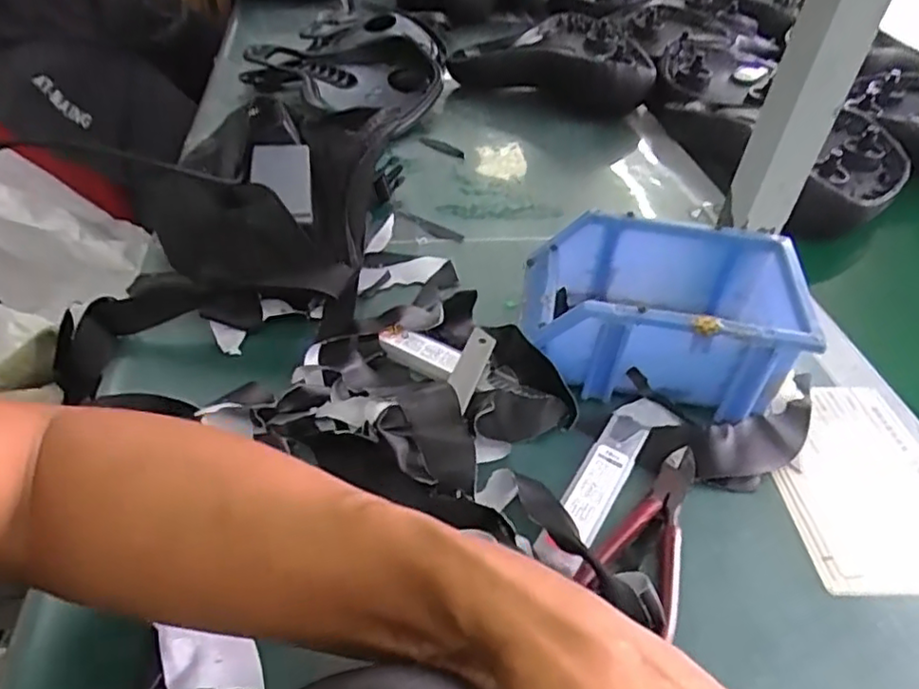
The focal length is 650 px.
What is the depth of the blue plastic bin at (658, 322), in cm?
43.9
